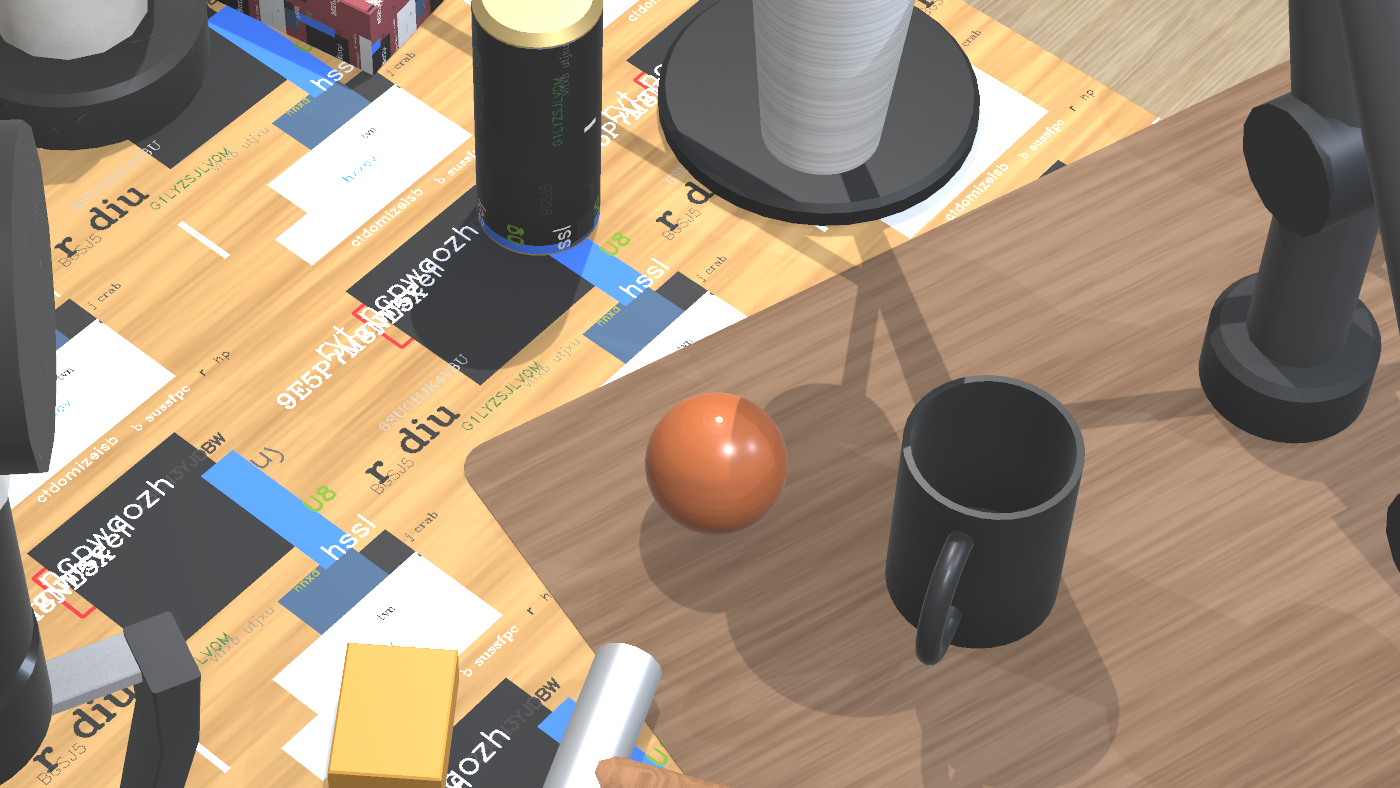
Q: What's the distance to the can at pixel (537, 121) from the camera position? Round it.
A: Approx. 1.4 m
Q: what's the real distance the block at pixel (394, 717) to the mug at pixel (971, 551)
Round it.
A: Approx. 0.2 m
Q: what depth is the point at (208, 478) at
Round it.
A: Approx. 1.3 m
